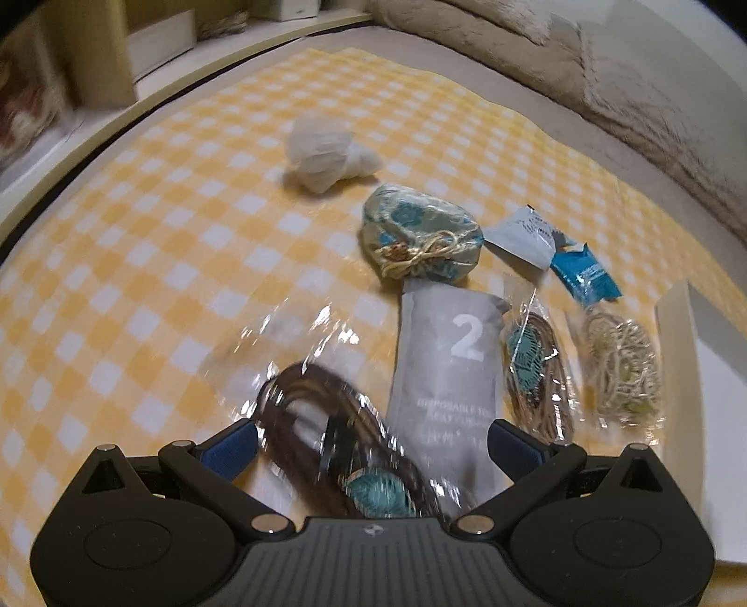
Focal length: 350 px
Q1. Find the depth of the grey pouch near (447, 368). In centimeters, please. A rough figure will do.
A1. 19 cm

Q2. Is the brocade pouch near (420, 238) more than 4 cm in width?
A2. yes

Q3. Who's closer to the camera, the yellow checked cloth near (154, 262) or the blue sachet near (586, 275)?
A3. the yellow checked cloth

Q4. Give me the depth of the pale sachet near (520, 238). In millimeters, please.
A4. 269 mm

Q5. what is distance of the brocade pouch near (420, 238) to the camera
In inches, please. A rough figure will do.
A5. 8 in

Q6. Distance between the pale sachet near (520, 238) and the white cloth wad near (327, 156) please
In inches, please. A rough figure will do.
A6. 7 in

